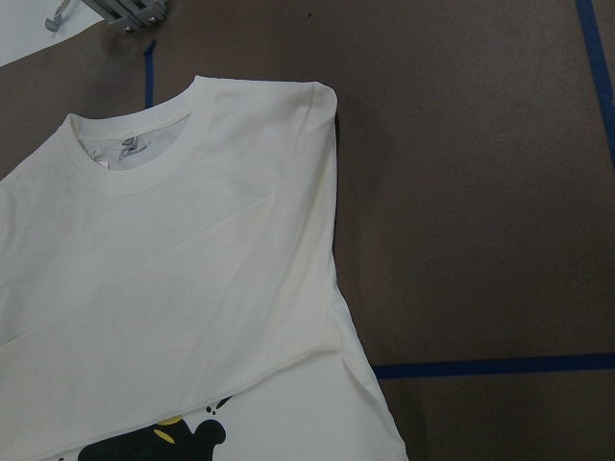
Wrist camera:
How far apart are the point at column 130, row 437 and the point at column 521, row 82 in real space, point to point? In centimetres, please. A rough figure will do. 44 cm
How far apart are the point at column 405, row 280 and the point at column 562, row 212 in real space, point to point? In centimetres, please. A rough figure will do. 12 cm
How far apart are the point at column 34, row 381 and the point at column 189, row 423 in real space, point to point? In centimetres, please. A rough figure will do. 20 cm
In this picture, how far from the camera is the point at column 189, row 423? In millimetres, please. 379 mm
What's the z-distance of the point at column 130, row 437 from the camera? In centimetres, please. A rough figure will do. 40 cm
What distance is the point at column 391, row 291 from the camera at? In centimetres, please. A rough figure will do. 34 cm
